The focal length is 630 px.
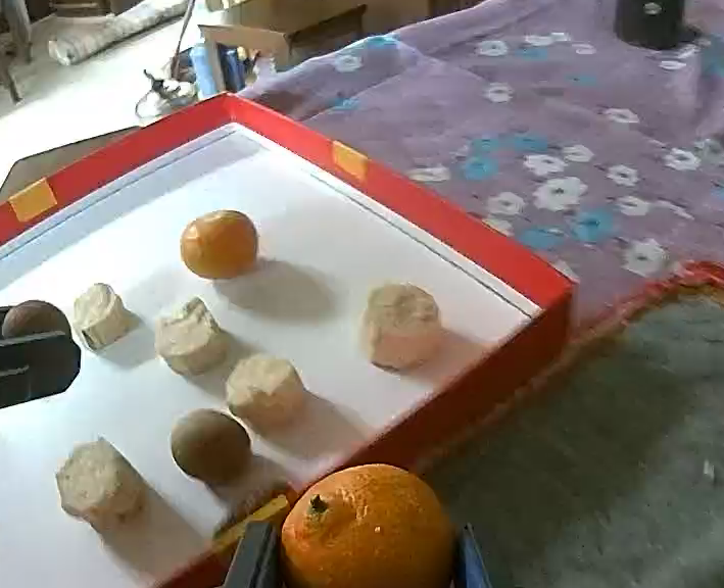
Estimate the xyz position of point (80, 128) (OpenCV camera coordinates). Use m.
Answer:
(-1.064, -0.663, 2.187)

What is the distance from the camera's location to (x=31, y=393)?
159 millimetres

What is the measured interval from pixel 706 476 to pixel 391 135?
0.26 metres

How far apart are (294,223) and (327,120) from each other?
11.8 cm

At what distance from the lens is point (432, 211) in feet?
0.88

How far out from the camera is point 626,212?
0.28 metres

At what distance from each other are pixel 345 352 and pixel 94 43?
3.26m

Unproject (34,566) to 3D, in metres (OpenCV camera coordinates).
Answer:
(-0.113, 0.090, 0.180)

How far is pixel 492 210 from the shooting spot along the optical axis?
304 millimetres

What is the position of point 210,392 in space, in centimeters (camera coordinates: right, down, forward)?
(-5.6, 3.6, 22.7)

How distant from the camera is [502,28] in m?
0.47

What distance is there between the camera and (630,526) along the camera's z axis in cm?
17.5

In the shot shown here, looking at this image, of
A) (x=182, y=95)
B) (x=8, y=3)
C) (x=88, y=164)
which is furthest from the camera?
(x=8, y=3)

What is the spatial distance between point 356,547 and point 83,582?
0.13m

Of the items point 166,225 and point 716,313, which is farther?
point 166,225

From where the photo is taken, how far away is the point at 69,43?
290.9 centimetres

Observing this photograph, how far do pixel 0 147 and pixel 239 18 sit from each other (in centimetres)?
138.4

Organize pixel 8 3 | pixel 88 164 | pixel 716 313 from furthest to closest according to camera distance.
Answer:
1. pixel 8 3
2. pixel 88 164
3. pixel 716 313

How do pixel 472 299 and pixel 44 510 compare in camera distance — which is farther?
pixel 472 299

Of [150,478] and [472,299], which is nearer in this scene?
[150,478]

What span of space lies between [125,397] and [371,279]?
111 millimetres

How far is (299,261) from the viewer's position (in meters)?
0.28

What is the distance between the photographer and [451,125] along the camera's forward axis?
1.212 feet
